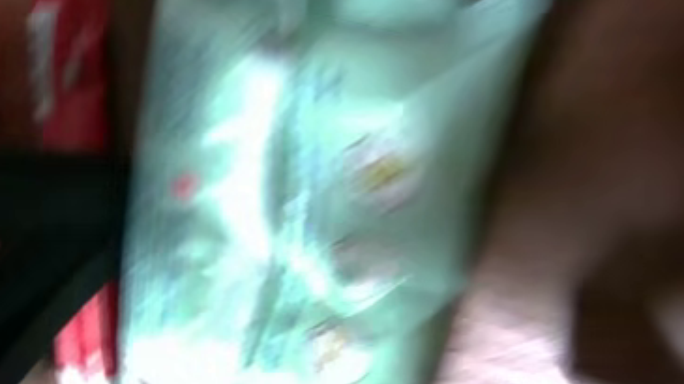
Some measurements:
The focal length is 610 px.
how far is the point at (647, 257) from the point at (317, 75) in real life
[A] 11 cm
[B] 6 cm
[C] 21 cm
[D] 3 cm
[B]
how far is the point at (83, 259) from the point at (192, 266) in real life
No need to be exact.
3 cm
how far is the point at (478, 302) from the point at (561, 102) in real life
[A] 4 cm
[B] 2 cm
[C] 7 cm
[A]
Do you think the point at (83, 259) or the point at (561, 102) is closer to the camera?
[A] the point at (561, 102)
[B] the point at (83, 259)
[A]
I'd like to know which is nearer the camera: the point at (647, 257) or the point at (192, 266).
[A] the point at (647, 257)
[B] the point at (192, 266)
[A]
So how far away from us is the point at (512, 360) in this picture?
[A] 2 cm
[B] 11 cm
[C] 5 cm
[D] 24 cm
[B]
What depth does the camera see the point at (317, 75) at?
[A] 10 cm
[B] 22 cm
[A]
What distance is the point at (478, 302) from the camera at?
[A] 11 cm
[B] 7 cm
[A]
